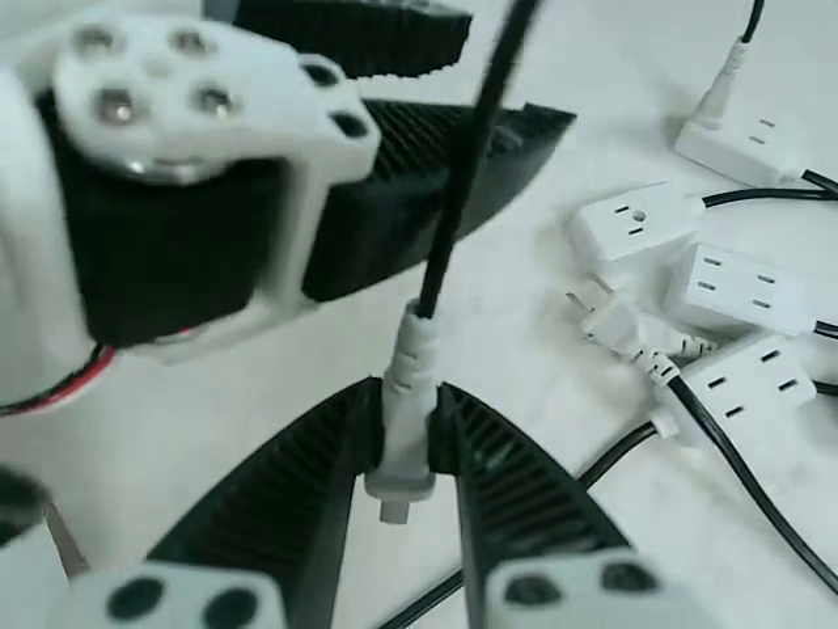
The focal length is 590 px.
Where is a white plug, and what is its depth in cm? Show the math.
Pixel: (616, 324)
Edge pixels: (621, 358), (647, 312)
Size in the image = sqrt((647 - 621)**2 + (358 - 312)**2) = 53 px
Real size ~ 2.1 cm
Depth = focal length * real size / size in the image = 590 * 2.1 / 53 = 23.4 cm
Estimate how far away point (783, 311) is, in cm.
23.6
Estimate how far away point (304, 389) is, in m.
0.253
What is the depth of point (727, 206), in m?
0.280
